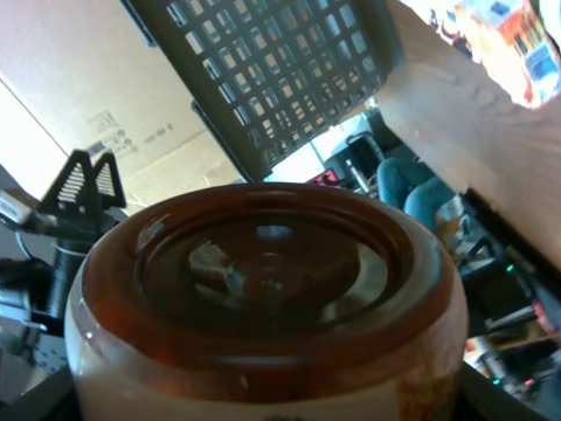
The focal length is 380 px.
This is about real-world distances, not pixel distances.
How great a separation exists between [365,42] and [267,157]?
0.20m

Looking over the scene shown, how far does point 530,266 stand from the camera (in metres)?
0.43

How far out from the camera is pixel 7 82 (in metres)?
0.78

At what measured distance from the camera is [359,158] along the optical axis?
273.2 cm

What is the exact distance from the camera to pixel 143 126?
2.809 feet

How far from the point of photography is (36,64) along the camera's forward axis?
0.77 m

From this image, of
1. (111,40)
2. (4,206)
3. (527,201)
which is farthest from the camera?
(111,40)

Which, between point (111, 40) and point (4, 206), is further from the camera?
point (111, 40)

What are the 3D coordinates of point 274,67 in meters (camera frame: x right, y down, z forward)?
(-0.008, -0.185, 0.489)

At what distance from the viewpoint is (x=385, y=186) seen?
2304 mm

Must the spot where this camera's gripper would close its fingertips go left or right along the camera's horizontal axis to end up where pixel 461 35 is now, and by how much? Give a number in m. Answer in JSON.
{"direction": "right", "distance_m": 0.135}

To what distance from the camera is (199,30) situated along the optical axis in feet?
1.48

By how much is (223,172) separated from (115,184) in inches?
17.83

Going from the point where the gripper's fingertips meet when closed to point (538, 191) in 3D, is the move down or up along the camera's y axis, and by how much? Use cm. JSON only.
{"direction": "up", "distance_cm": 5.3}

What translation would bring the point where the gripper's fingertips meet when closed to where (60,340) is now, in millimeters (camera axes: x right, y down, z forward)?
(-264, 122, 355)

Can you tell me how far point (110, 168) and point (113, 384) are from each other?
48.7 cm

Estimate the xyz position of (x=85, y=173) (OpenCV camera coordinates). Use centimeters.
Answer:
(-21.6, -4.1, 41.6)

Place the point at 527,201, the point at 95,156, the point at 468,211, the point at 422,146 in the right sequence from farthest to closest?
the point at 95,156 → the point at 422,146 → the point at 468,211 → the point at 527,201

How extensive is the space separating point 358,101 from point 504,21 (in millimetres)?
338

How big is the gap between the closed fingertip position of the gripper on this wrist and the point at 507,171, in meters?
0.40

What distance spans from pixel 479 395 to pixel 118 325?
0.06 meters

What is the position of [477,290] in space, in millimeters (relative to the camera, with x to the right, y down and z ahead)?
(230, 93, 444)

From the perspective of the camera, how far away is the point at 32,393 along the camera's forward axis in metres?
0.06

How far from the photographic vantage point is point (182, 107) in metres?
0.85

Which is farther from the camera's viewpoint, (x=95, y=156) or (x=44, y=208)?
(x=95, y=156)

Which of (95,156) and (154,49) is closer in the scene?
(154,49)
